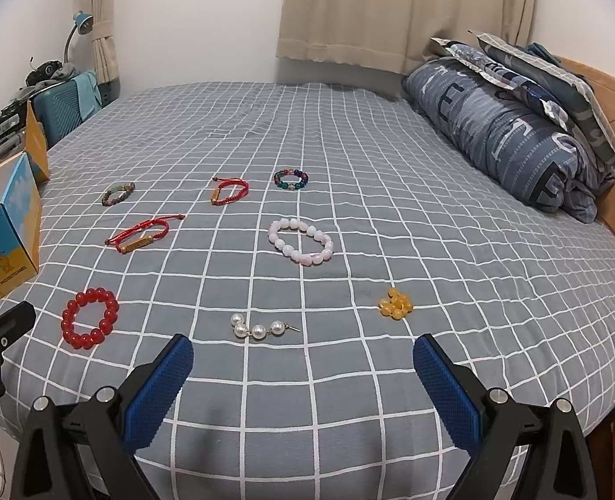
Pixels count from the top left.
What depth does the camera see the rolled dark blue duvet at (515, 134) at in centimeters? About 49.1 centimetres.
Need the closer of the surface at (428, 400) and the surface at (177, 125) to the camera. The surface at (428, 400).
What is the Euclidean distance between the rolled dark blue duvet at (515, 134) and the surface at (336, 393) in centimeters? About 71.7 centimetres.
Which one is closer to the lens, the surface at (336, 393) or the surface at (483, 266), in this image? The surface at (336, 393).
